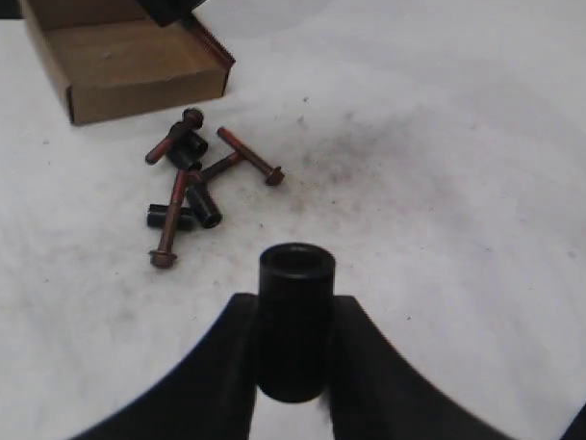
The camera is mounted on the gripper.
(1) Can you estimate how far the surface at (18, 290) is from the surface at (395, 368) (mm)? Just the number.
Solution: 303
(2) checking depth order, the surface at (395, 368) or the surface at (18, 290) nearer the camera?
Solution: surface at (395, 368)
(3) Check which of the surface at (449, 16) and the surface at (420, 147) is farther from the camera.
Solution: surface at (449, 16)
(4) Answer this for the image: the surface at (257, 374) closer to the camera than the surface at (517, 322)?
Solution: yes
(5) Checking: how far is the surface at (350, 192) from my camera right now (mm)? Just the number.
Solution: 442
